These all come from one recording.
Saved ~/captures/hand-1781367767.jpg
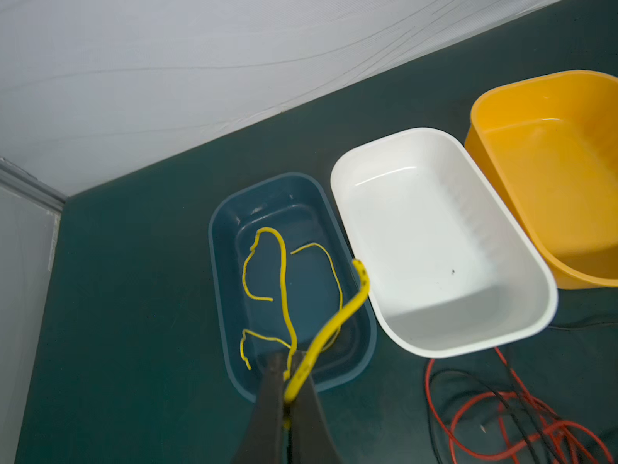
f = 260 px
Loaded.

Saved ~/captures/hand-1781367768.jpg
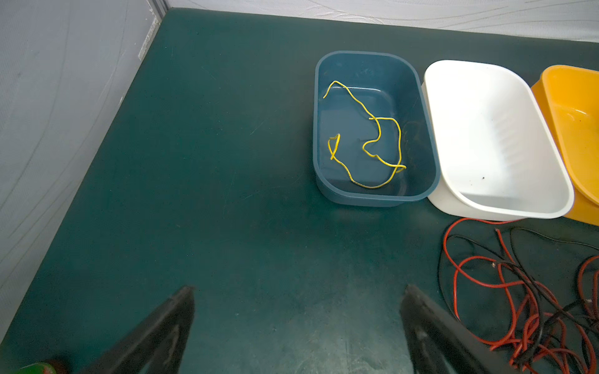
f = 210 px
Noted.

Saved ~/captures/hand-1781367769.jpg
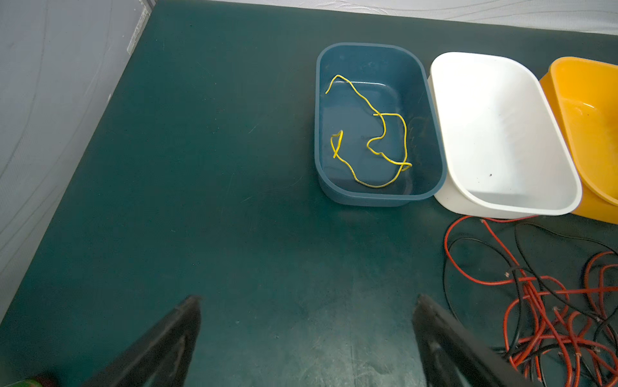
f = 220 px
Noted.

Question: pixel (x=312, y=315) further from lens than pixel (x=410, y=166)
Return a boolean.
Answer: false

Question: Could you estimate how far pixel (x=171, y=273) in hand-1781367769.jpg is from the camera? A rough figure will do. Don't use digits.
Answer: twenty-eight centimetres

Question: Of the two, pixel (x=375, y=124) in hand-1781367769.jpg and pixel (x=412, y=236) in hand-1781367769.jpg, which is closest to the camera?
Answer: pixel (x=412, y=236) in hand-1781367769.jpg

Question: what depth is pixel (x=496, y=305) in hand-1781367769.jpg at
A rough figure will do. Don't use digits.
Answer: twenty-seven centimetres

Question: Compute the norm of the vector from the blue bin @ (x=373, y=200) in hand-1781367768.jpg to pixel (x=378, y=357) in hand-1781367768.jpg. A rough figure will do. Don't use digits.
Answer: seventeen centimetres

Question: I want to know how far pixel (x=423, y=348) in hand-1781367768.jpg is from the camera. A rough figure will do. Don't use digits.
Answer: eight centimetres

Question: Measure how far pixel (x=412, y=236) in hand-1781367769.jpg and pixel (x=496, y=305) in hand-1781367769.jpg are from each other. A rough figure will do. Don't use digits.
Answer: twelve centimetres

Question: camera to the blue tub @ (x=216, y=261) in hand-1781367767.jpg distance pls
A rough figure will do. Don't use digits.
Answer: thirty-three centimetres

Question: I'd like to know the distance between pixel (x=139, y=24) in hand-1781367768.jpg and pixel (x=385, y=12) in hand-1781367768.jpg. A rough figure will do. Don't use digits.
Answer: fifty-five centimetres

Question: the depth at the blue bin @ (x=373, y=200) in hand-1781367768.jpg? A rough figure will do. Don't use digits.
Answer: twenty-six centimetres

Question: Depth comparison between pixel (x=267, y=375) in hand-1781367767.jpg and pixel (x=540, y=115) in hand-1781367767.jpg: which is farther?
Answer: pixel (x=540, y=115) in hand-1781367767.jpg

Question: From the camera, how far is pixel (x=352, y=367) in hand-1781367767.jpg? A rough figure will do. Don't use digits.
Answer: twenty-seven centimetres

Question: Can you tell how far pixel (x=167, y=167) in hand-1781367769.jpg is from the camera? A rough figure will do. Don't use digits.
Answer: thirty-three centimetres

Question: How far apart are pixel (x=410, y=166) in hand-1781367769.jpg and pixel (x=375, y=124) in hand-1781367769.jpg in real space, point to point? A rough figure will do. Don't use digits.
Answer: nine centimetres

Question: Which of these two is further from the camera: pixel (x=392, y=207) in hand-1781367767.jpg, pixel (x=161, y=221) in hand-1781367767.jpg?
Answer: pixel (x=161, y=221) in hand-1781367767.jpg

